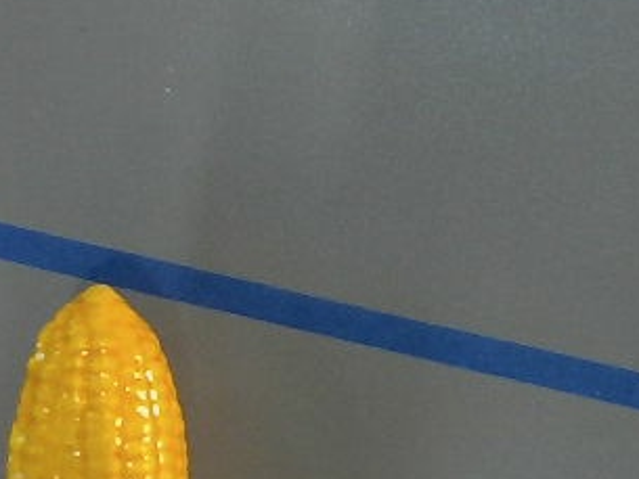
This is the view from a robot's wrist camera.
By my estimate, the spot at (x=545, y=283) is 10 inches from the camera.
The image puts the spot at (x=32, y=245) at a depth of 11 inches.
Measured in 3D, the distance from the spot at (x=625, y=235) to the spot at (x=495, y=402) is 2 inches.
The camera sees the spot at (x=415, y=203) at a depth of 10 inches.
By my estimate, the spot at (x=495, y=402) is 10 inches from the camera.
